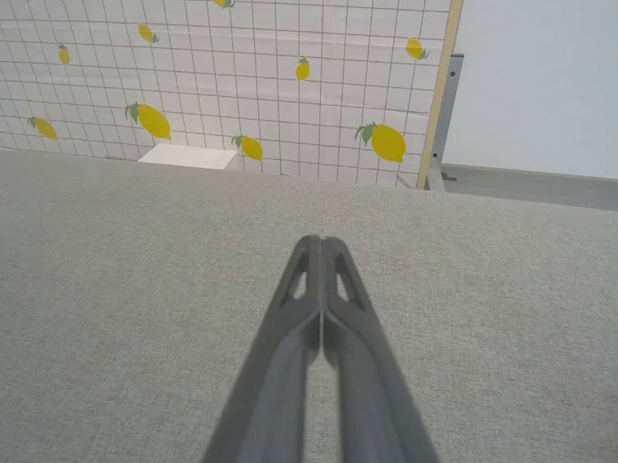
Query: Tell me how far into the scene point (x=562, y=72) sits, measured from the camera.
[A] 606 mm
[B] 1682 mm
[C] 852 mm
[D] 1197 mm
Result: [C]
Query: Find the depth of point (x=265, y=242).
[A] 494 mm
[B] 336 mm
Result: [B]
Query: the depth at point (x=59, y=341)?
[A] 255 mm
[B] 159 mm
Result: [A]
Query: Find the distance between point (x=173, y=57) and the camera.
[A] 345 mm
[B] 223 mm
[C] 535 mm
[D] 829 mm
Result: [D]
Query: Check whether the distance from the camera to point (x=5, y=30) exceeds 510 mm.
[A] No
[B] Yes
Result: [B]
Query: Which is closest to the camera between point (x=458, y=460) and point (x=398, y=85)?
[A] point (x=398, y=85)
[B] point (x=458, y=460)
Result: [B]
